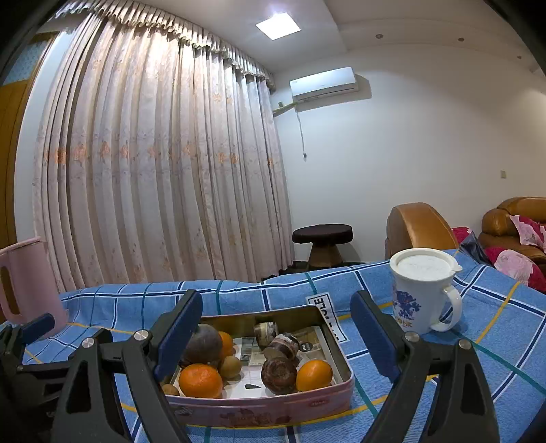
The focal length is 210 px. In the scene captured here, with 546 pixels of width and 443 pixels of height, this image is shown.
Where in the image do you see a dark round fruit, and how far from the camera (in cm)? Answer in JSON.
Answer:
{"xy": [203, 344], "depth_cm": 19.1}

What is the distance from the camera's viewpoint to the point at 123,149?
0.908 meters

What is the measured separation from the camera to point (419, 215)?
1.043 m

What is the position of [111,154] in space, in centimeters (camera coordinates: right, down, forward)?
(-91.5, -44.9, 84.0)

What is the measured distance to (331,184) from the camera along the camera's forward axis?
2.361m

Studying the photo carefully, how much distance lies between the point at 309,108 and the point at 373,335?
107.30 inches

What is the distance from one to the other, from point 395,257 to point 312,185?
7.555 feet

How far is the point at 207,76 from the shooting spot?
142.1cm

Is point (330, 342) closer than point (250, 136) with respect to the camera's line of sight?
Yes

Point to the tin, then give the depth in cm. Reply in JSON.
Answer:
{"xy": [273, 406], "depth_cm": 12.9}

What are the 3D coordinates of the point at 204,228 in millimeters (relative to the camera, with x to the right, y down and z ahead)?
(-507, -43, 1454)

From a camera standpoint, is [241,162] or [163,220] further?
[241,162]

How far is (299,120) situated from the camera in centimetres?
233.4

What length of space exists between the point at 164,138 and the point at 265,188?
3.963 feet

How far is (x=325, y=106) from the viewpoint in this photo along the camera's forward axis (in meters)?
2.158

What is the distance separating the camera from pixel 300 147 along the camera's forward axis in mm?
2413

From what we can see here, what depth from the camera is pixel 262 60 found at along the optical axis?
1.975 m

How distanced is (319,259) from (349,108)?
5.878 feet

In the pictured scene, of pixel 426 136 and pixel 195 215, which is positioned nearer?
pixel 195 215
